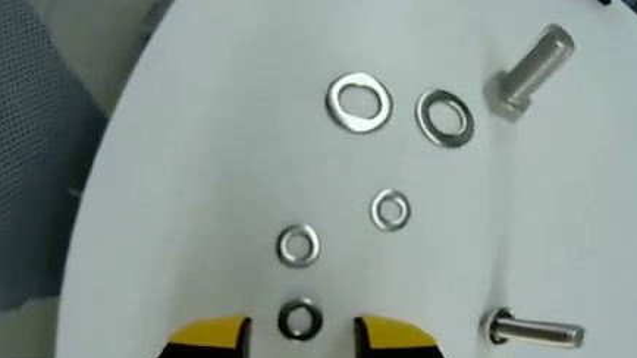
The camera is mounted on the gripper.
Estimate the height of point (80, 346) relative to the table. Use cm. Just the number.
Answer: 0.0
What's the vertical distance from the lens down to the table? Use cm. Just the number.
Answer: 13.9
